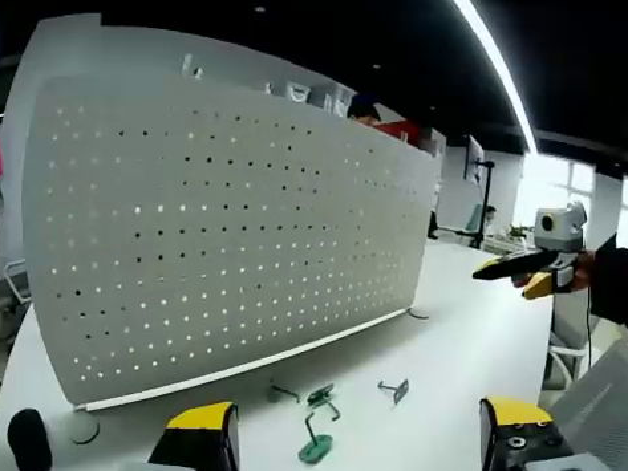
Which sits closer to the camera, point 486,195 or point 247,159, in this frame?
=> point 247,159
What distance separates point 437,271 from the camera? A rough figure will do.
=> 1054 millimeters
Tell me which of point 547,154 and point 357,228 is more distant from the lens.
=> point 547,154
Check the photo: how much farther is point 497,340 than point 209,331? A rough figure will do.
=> 166 millimeters
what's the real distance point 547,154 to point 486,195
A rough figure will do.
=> 3567 millimeters
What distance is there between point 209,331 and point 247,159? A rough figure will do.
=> 212 millimeters
